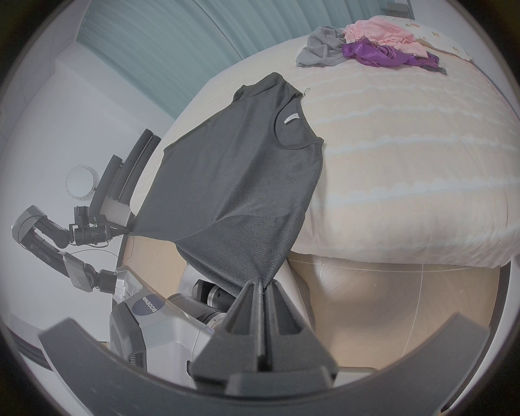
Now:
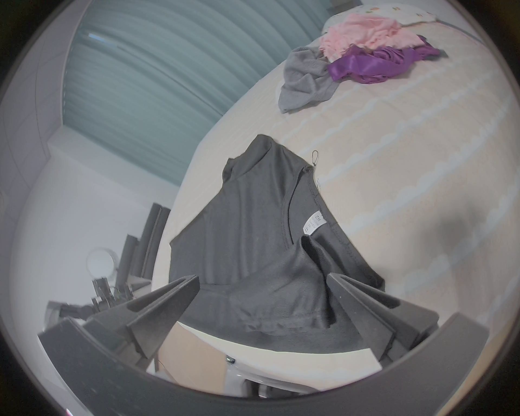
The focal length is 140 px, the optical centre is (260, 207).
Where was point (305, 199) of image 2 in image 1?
[291, 109]
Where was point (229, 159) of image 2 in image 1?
[243, 86]
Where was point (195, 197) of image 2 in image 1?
[199, 115]
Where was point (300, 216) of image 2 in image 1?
[285, 116]
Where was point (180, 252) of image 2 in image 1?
[173, 154]
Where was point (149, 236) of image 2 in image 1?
[134, 161]
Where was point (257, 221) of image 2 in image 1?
[253, 120]
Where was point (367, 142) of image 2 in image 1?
[342, 90]
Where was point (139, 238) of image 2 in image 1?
[123, 161]
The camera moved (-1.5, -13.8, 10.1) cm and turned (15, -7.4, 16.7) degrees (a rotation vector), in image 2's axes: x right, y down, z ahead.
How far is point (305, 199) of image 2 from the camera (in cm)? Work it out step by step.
Match in image 1: (291, 109)
Lens distortion: too large to triangulate
Depth ≈ 18.8 cm
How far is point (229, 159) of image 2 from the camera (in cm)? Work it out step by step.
Match in image 1: (243, 86)
Lens distortion: too large to triangulate
Depth ≈ 38.3 cm
